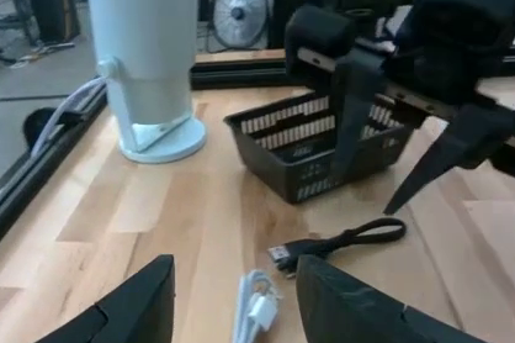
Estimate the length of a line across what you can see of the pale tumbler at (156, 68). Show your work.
Physical size ≈ 9.4 cm
Opposite edges: (96, 71), (191, 67)
Apparent size = √((191 − 96)² + (71 − 67)²) = 95 px
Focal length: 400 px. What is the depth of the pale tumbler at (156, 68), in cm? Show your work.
Distance = focal length × physical size ÷ apparent size = 400 × 9.4 ÷ 95 = 39.6 cm
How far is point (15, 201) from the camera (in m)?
0.390
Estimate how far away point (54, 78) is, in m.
3.260
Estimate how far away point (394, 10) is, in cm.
48.4
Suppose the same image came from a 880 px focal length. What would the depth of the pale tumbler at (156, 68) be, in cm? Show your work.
Distance = focal length × physical size ÷ apparent size = 880 × 9.4 ÷ 95 = 87.1 cm
